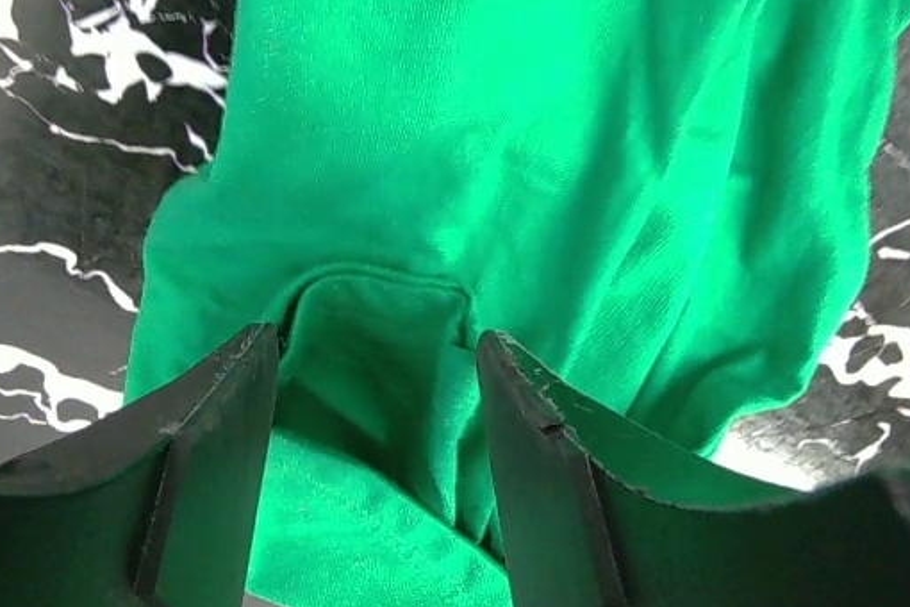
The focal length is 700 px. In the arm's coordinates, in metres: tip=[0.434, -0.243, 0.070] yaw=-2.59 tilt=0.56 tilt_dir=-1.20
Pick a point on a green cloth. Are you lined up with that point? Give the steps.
Green cloth: at (559, 84)
Going straight down, the gripper lands at: (365, 295)
Gap right in the image ≈ 0.044 m
Gap up in the image ≈ 0.054 m
Image right, in the arm's axes = (cos(yaw), sin(yaw)) = (cos(-2.59), sin(-2.59)) = (-0.852, -0.524)
Image up, in the arm's axes = (-sin(yaw), cos(yaw)) = (0.524, -0.852)
Move = gap right * image right + gap up * image up = 0.044 * (-0.852, -0.524) + 0.054 * (0.524, -0.852) = (-0.009, -0.069) m
Goal = tip + move = (0.434, -0.243) + (-0.009, -0.069) = (0.425, -0.312) m
Length of the move = sqrt((-0.009)^2 + (-0.069)^2) = 0.070 m
Lined up (within 0.02 m)? 0.070 >= 0.02, so no
